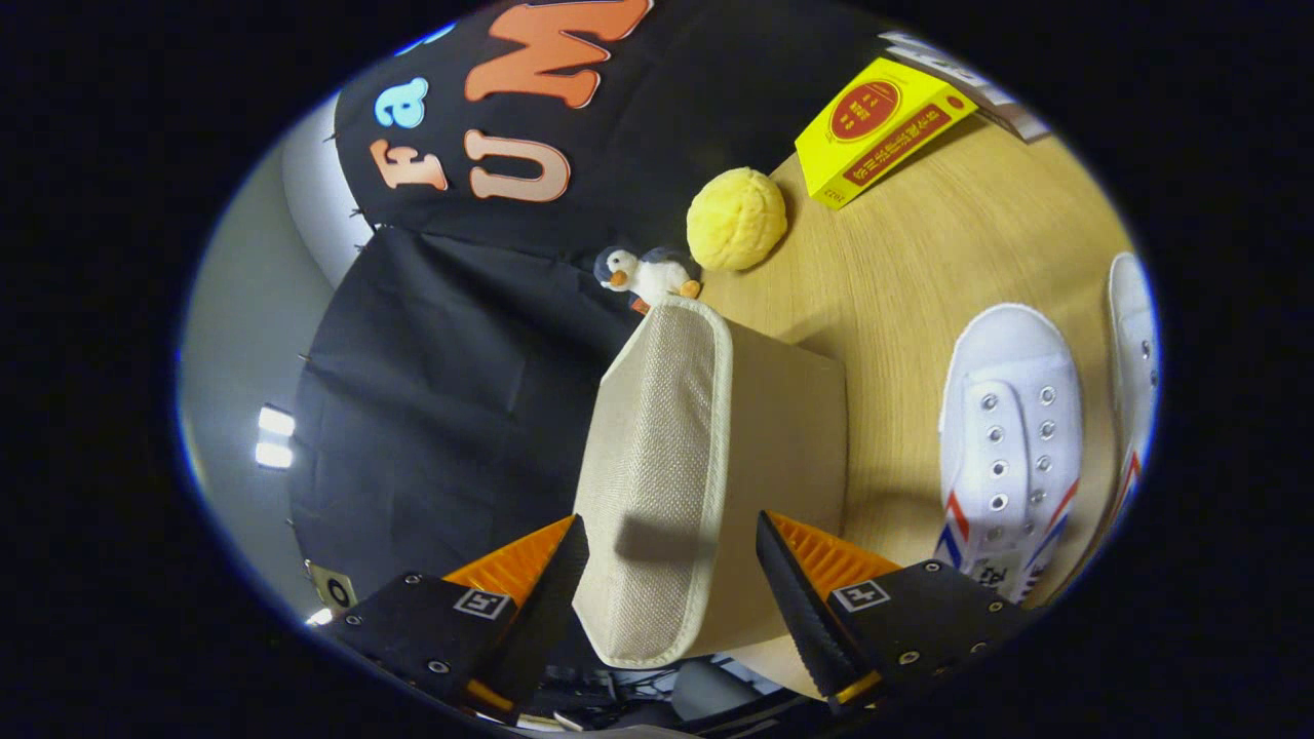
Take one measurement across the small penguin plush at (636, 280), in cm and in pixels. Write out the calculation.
Physical size: about 19.0 cm
Endpoints: (598, 280), (696, 280)
Apparent size = 696 - 598 = 98 px
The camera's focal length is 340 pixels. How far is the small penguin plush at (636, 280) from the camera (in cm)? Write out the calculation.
Depth = focal length * physical size / apparent size = 340 * 19.0 / 98 = 65.9 cm
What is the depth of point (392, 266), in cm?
86.1
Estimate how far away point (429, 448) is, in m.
0.798
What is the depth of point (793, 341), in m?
0.342
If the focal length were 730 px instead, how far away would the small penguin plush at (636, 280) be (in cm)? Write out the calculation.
Depth = focal length * physical size / apparent size = 730 * 19.0 / 98 = 141.5 cm
